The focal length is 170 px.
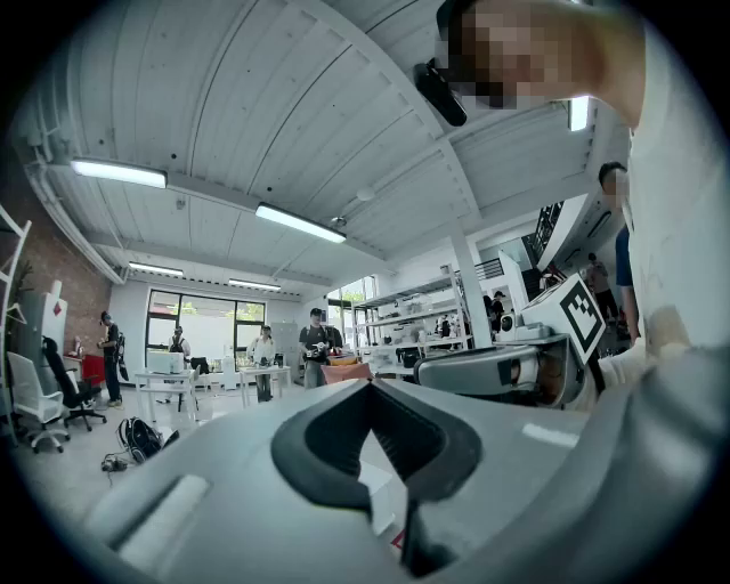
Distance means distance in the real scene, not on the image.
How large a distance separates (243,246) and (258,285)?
3.665ft

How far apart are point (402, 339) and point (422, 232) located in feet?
6.292

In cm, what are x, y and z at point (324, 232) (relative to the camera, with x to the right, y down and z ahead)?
(-54.5, -78.4, 211.8)

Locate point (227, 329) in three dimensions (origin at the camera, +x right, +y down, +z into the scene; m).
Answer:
(-4.130, 1.080, 4.244)

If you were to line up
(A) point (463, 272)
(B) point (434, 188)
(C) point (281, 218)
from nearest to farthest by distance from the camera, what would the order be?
(C) point (281, 218)
(B) point (434, 188)
(A) point (463, 272)

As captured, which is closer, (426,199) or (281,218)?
(281,218)

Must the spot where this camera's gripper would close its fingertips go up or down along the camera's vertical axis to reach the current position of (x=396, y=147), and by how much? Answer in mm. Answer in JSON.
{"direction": "up", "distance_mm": 1494}

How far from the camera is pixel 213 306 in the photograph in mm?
4092

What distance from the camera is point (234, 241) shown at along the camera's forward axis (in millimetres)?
2481

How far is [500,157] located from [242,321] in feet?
22.018

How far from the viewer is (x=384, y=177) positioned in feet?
5.316

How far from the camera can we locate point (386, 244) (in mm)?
3274

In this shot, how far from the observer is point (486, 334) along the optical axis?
2.123 meters

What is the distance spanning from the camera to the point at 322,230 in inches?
82.10

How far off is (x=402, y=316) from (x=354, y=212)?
66.57 inches

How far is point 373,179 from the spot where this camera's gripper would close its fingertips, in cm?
216.7

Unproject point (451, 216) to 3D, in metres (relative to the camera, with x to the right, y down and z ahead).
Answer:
(1.372, -1.251, 2.510)

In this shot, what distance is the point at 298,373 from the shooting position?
192.43 inches

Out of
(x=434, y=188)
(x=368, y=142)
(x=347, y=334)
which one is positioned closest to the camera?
(x=368, y=142)

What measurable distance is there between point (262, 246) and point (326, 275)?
1.901 m

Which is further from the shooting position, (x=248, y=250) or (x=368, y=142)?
(x=248, y=250)

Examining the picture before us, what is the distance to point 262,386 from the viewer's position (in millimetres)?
2854

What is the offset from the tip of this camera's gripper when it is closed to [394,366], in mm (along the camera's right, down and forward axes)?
(460, 1222, 2700)

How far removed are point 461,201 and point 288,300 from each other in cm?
555.5

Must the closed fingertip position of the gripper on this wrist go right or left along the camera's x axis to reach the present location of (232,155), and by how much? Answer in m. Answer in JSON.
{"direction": "left", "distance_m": 1.331}

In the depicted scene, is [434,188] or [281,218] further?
[434,188]

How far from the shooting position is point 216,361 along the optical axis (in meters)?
3.773
